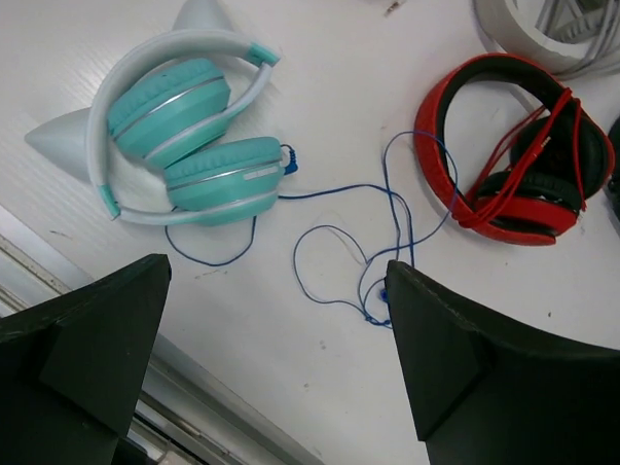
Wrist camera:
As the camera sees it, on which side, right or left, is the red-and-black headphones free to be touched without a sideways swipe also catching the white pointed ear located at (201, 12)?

right

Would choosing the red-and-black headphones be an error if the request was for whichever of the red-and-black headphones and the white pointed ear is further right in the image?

no

